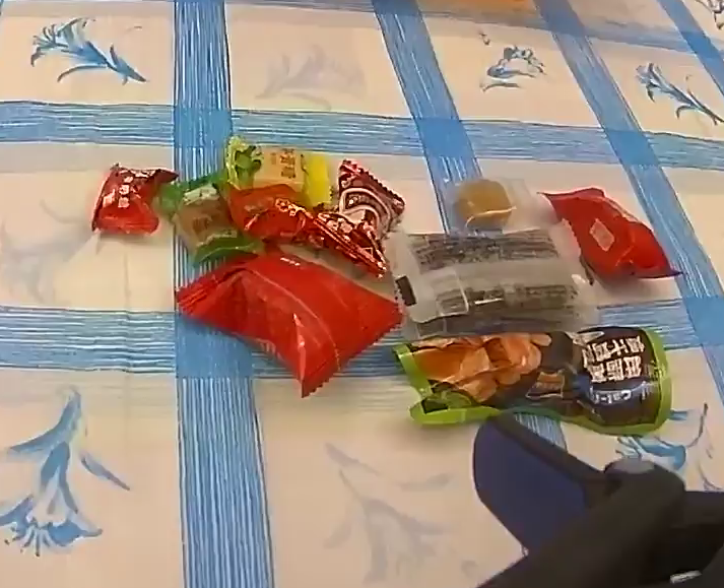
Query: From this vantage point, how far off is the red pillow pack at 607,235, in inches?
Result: Somewhere near 12.9 in.
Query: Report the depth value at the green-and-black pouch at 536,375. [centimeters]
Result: The camera is 27.5 cm from the green-and-black pouch at 536,375.
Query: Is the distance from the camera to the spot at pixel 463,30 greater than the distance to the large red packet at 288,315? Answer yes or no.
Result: Yes
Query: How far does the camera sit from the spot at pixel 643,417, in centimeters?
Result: I'd estimate 28.9 cm.
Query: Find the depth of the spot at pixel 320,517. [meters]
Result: Estimated at 0.250 m.
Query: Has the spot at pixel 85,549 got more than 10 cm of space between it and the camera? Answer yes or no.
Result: Yes
